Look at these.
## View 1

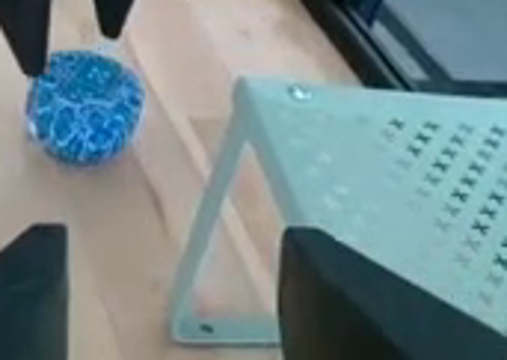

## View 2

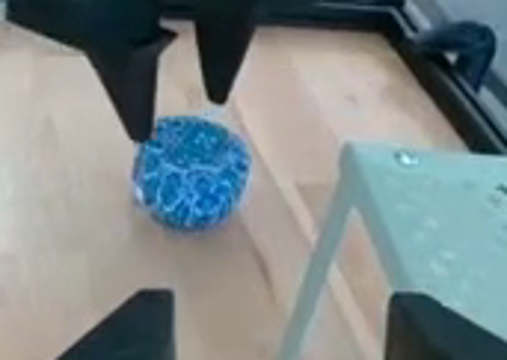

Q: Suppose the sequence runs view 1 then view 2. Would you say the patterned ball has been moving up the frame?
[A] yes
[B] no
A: [B] no
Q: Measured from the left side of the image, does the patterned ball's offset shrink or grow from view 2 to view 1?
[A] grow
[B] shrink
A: [B] shrink
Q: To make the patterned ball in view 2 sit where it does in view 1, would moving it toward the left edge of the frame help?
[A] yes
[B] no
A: [A] yes
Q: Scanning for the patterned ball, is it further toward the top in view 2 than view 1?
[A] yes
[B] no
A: [B] no
